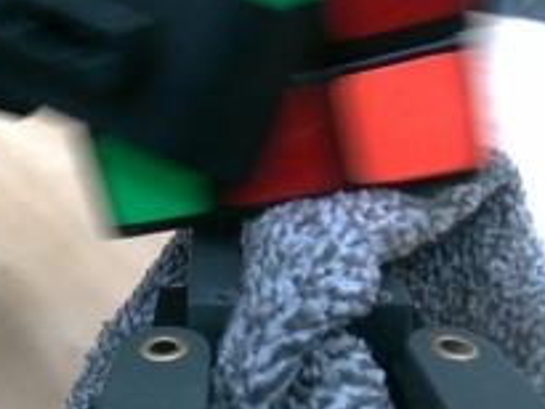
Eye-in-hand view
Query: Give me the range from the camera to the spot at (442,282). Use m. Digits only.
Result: 0.125
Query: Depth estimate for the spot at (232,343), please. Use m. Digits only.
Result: 0.089
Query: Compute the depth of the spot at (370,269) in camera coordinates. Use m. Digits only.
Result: 0.093
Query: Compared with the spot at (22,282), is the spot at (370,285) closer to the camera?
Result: yes
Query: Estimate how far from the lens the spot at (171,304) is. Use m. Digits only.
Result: 0.106
